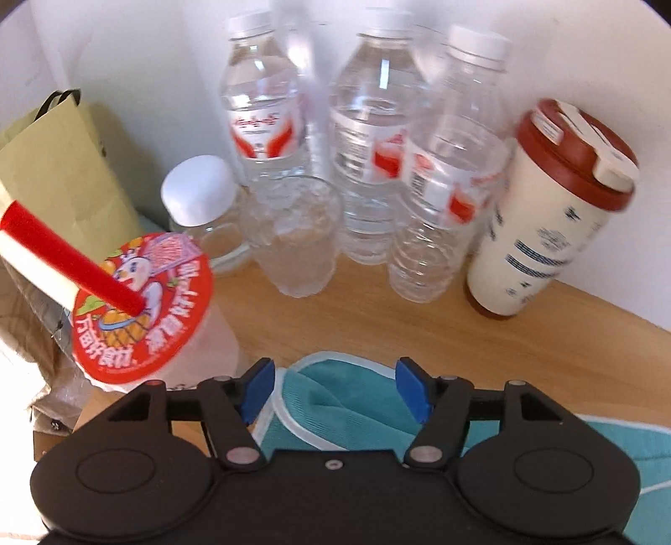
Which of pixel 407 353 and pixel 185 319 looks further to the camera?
pixel 407 353

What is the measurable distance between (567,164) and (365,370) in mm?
204

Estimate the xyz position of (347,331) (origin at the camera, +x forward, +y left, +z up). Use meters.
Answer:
(0.264, -0.011, -0.041)

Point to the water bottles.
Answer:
[365,138]

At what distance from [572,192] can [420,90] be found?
0.318ft

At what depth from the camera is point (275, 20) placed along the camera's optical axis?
0.569ft

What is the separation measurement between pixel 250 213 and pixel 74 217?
0.17 m

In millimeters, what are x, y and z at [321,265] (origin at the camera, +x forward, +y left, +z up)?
(253, 11, 15)

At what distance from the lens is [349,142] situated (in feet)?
0.60

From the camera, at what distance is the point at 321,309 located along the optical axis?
0.28 meters

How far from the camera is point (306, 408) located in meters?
0.23

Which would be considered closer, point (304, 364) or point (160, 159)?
point (304, 364)

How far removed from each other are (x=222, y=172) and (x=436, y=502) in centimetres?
26.0

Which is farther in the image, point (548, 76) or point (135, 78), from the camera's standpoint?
point (135, 78)

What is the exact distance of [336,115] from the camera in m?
0.18

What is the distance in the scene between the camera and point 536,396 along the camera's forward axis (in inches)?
3.02

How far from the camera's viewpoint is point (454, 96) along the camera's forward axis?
0.418ft

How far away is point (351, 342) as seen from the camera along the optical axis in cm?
25.9
